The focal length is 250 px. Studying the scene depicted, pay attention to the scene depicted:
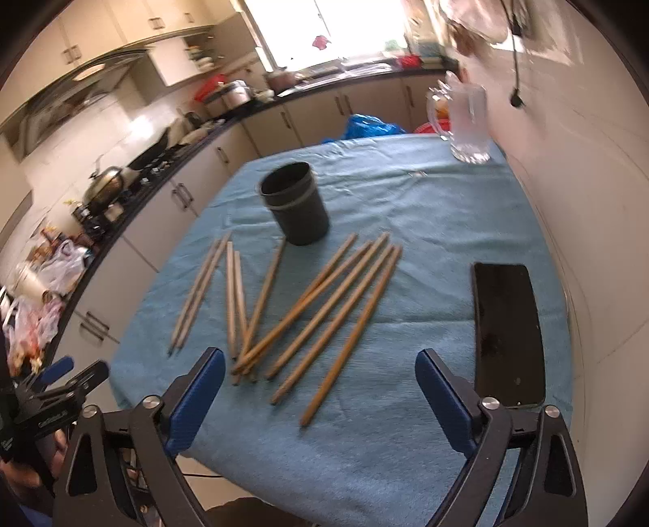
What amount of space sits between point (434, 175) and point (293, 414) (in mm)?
425

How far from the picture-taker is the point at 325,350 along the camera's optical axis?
25.8 centimetres

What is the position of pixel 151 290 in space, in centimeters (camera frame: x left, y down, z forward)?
(36.6, 2.3, 44.9)

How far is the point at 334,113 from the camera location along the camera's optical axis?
1.277 m

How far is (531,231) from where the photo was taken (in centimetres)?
25.1

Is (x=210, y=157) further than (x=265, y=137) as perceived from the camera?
No

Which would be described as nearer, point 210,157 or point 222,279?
point 222,279

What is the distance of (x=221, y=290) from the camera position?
1.221 ft

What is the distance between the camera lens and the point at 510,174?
0.326 metres

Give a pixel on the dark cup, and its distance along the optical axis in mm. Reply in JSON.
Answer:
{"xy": [295, 203], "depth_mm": 308}

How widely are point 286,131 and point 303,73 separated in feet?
2.284

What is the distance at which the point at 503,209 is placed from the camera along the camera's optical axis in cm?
28.9

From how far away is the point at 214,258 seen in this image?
1.418ft

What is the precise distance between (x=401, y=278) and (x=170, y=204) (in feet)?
3.967

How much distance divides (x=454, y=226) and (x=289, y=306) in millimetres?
249

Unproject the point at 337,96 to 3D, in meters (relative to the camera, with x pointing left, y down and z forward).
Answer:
(-0.103, -1.085, 1.174)

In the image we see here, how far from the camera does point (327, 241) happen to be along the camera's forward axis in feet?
1.190

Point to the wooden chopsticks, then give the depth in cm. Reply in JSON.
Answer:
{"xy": [329, 306], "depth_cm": 28.6}
